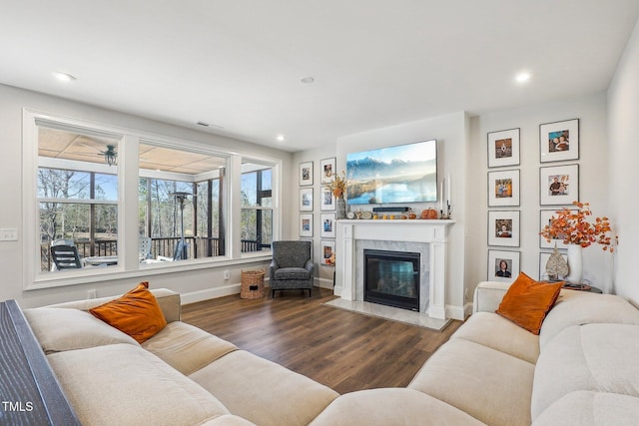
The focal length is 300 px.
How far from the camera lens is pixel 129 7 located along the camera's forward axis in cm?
185

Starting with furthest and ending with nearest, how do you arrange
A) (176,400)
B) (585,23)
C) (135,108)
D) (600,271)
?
(135,108), (600,271), (585,23), (176,400)

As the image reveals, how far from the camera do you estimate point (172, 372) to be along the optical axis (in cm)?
113

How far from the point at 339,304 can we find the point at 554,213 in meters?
2.82

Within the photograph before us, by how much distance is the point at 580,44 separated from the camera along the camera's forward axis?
222 centimetres

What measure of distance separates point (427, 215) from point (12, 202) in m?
4.56

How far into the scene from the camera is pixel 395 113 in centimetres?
373

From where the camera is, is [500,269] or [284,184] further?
[284,184]

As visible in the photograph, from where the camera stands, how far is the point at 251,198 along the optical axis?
5.48 meters

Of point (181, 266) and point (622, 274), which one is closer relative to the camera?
point (622, 274)

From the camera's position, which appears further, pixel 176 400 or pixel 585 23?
pixel 585 23

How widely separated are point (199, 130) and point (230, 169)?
30.2 inches

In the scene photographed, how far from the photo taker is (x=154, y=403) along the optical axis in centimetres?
86

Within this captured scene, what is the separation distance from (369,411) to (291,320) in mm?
2700

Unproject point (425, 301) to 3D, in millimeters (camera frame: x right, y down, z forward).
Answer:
(1376, 1150, 3875)

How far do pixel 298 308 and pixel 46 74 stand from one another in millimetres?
3655

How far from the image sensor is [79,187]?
3586mm

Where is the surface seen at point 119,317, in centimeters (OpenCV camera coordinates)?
(-123, 65, 184)

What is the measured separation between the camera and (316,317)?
376 cm

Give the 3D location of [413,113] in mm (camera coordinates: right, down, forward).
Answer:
(1174, -1242, 3727)

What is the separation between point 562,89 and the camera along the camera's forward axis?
9.85 ft

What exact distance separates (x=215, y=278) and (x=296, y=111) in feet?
9.37

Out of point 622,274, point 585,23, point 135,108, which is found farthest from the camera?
point 135,108
